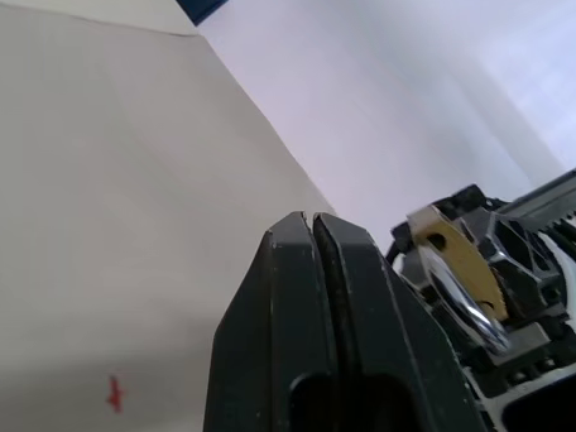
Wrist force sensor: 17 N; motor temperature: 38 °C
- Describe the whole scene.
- Two black gripper fingers reach in from the bottom over a pale, plain surface with a small red mark. On the right is a dark mechanical assembly with a brass-coloured piece and a shiny silver curved bar. A whitish area fills the upper right, and a bit of dark blue shows at the top edge.
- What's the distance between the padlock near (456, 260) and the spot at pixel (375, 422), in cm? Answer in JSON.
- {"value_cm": 9.2}
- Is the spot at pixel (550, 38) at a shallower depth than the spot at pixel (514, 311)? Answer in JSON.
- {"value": false}
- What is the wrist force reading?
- The wrist force reading is 17 N.
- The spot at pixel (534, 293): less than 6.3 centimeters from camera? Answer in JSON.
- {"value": false}
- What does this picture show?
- A close view past black gripper fingers shows a pale surface and a mechanical assembly with brass-coloured and silver parts.
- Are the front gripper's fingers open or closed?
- Nearly closed
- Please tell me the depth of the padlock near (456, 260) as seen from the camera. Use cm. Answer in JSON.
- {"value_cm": 14.5}
